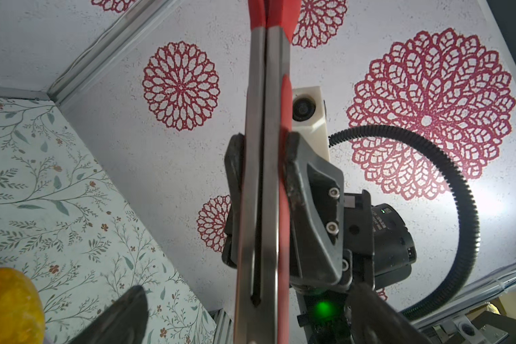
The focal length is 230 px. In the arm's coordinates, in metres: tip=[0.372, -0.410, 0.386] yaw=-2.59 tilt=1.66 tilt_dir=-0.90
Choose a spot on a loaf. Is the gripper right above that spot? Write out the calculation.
Loaf: at (7, 313)
Spot straight below the gripper: (249, 298)
Error right in the picture ≈ -0.035 m
Error up in the picture ≈ 0.133 m (as if seen from straight overhead; perspective puts the point's pixel below the landing spot)
Picture right, in the arm's axes = (cos(yaw), sin(yaw)) = (cos(-2.59), sin(-2.59)) = (-0.852, -0.524)
Picture up, in the arm's axes = (-sin(yaw), cos(yaw)) = (0.524, -0.852)
Move = error right · picture right + error up · picture up = -0.035 · (-0.852, -0.524) + 0.133 · (0.524, -0.852) = (0.100, -0.095) m
Target = tip + move = (0.372, -0.410) + (0.100, -0.095) = (0.472, -0.505) m
Length of the move = √(0.100² + (-0.095)²) = 0.138 m
Lined up (within 0.02 m)? 0.138 ≥ 0.02, so no
